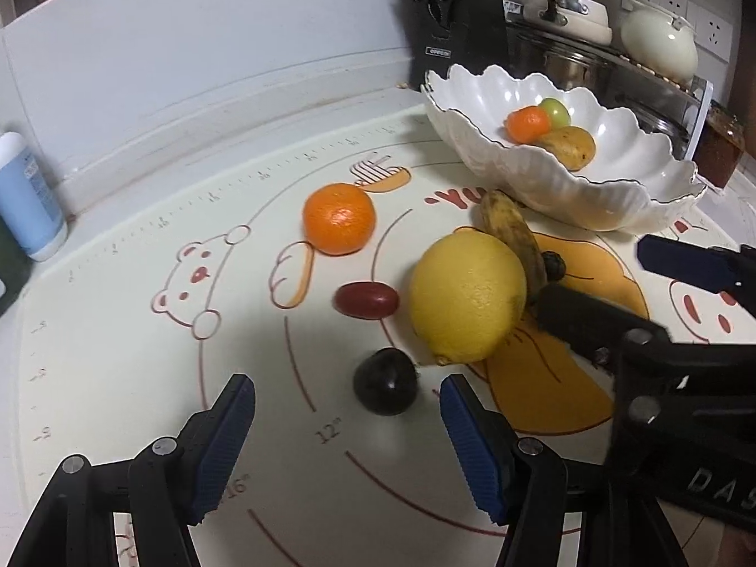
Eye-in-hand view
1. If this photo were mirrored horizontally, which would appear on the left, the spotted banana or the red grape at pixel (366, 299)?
the spotted banana
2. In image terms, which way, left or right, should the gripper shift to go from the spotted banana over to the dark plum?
left
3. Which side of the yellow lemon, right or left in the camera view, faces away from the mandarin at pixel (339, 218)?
right
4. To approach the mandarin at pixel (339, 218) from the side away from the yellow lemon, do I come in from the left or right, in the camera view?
left
